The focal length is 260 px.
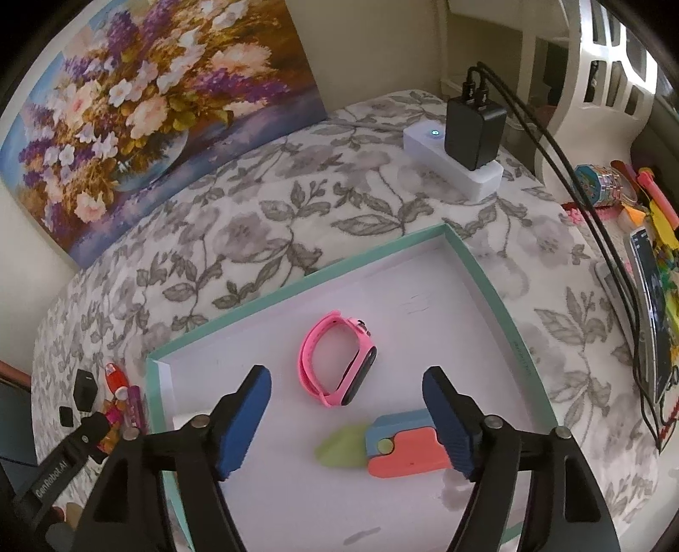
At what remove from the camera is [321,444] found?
0.542 ft

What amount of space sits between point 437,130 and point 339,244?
0.178m

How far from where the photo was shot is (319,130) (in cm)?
32.2

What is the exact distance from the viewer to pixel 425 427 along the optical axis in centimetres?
14.0

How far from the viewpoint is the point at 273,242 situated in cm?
24.8

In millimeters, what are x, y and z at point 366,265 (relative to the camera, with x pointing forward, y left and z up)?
(197, -17, 25)

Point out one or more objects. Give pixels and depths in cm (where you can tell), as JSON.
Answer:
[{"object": "pink rubbery watch band", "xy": [314, 353]}, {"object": "teal-rimmed white cardboard tray", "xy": [480, 272], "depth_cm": 16.5}]

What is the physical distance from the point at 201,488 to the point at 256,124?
411mm

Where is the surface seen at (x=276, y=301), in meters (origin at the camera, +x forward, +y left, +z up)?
(0.198, 0.052, -0.002)

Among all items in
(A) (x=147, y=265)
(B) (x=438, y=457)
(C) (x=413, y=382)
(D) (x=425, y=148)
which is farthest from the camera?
(A) (x=147, y=265)

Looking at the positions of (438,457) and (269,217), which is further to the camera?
(269,217)

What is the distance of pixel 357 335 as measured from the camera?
175 millimetres

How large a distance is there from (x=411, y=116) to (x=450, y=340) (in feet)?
1.044

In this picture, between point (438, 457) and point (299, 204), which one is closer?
point (438, 457)

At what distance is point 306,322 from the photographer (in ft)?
0.670

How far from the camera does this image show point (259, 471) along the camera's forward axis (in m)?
0.163

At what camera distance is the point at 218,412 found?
0.074m

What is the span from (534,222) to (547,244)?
2.7 centimetres
